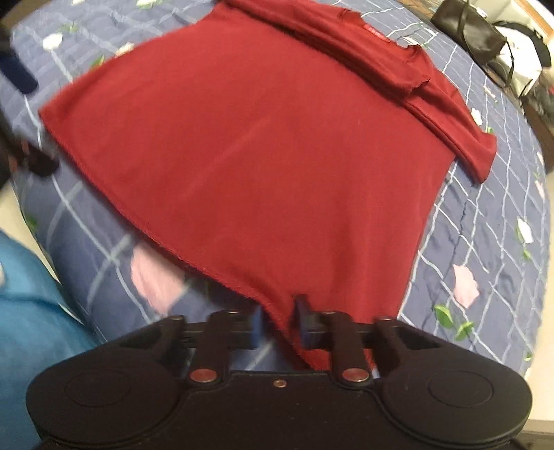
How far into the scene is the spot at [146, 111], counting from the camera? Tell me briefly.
About 18.7 centimetres.
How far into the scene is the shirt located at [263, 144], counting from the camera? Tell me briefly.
About 19.9 centimetres.
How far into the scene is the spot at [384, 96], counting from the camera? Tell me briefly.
About 26.9 centimetres.
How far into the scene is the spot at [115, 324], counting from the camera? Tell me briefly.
About 15.2 centimetres.
